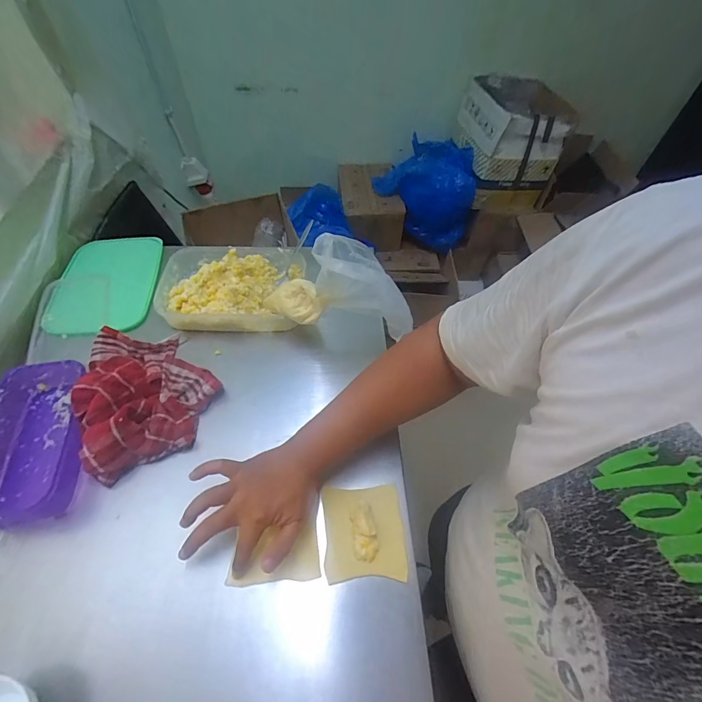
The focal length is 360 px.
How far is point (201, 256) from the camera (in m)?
0.633
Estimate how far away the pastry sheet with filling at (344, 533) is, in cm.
45.1
